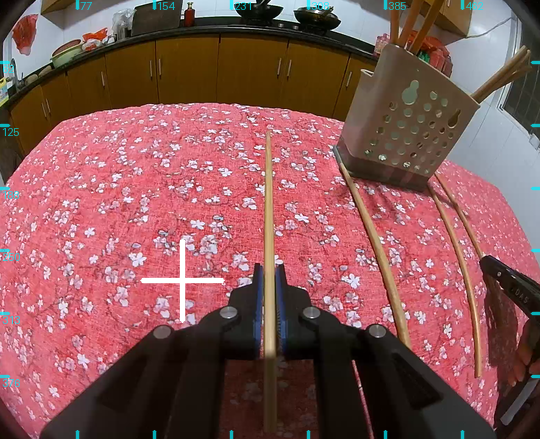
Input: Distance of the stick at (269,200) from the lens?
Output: 16.1 centimeters
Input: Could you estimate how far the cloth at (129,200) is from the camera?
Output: 15.1 centimeters
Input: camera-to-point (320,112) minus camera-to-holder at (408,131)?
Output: 110.4 centimeters
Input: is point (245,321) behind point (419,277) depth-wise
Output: No
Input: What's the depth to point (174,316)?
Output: 10.5 centimeters
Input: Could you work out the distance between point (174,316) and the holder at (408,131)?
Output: 24.7 centimeters
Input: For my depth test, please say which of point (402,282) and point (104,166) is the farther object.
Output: Point (104,166)
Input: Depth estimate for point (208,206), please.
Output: 16.0 centimeters
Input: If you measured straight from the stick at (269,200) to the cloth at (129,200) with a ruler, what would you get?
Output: 11.7 centimeters
